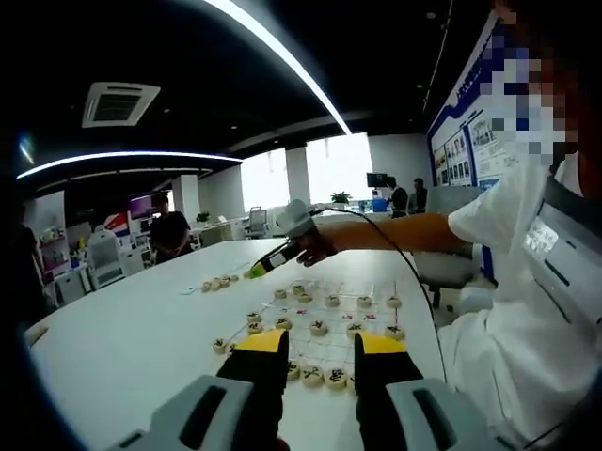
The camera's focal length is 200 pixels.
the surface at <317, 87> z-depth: 2.100 m
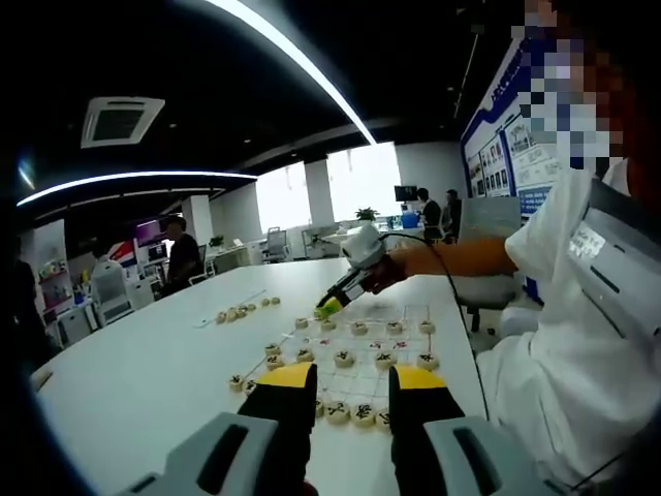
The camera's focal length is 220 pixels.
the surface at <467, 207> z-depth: 1.354 m
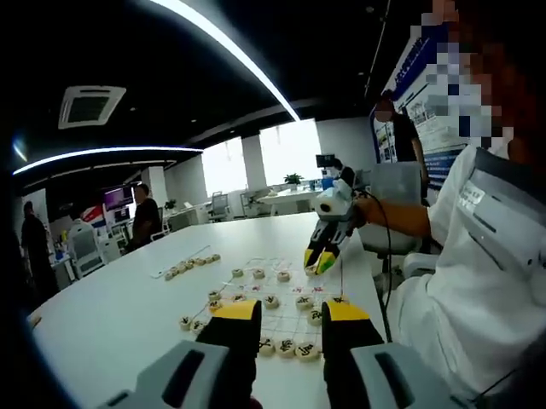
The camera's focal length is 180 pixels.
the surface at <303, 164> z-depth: 4.729 m
